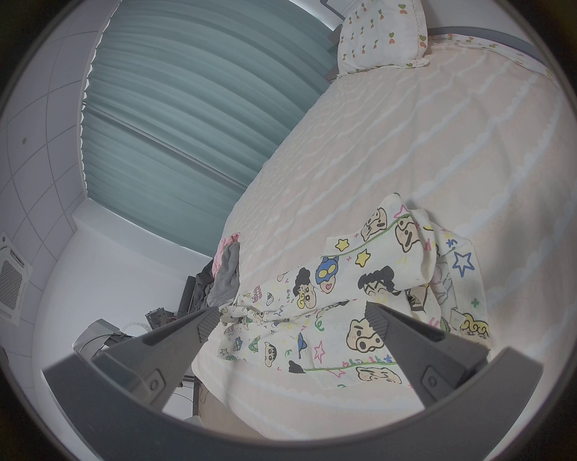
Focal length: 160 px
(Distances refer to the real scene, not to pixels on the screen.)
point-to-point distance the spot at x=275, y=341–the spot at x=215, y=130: 162.2 centimetres
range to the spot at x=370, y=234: 18.8 centimetres
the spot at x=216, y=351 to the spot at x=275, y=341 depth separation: 23.4 centimetres
